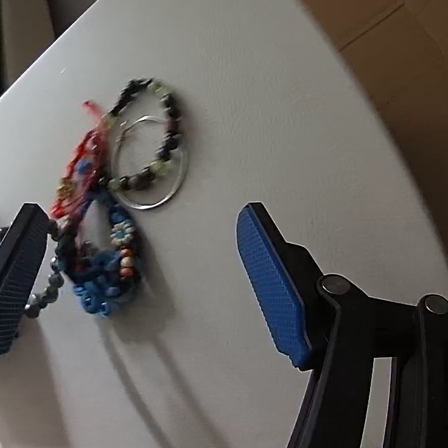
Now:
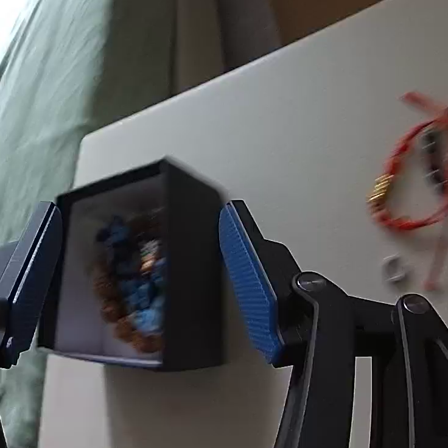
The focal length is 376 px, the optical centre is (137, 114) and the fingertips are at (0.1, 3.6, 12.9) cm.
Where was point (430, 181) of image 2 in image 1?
[99, 178]
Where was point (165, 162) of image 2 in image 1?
out of view
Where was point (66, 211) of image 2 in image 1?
out of view
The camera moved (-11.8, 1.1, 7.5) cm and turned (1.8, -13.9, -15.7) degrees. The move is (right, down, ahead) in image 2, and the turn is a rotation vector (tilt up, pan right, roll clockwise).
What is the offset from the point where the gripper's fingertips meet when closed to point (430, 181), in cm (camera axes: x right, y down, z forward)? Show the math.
In image 1: (99, 178)
Lens distortion: too large to triangulate
Depth by eye ≈ 13.4 cm
Right of the camera ≈ 13.6 cm
Down from the camera ≈ 3.1 cm
From the fingertips = (right, down, depth) − fingertips = (13.6, 3.1, 13.4) − (0.1, 3.6, 12.9) = (13.5, -0.5, 0.5) cm
Would the fingertips close on that exact spot? no
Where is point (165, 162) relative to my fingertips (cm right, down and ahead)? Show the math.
In image 1: out of view, so can't triangulate
Depth by eye ≈ 19.4 cm
Right of the camera = (x − centre x) × depth / focal length = (165 − 137) × 19.4 / 376 = 1.4 cm
Down from the camera = (y − centre y) × depth / focal length = (162 − 114) × 19.4 / 376 = 2.5 cm
From the fingertips = (right, down, depth) − fingertips = (1.4, 2.5, 19.4) − (0.1, 3.6, 12.9) = (1.3, -1.1, 6.5) cm
Would the fingertips close on that exact spot? no
